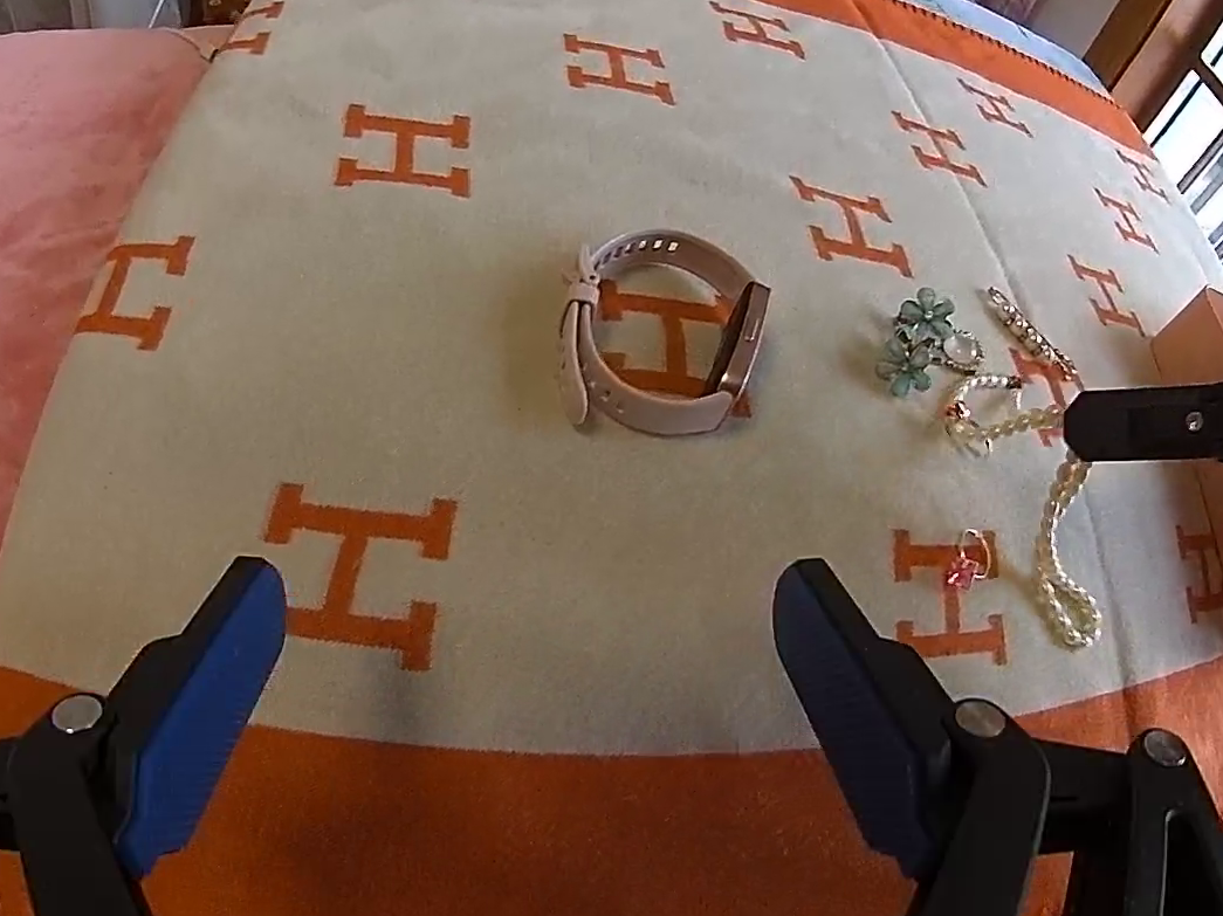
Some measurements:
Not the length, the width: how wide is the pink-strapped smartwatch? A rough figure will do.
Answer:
approximately 55 mm
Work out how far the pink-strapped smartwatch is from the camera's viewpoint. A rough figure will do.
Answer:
approximately 194 mm
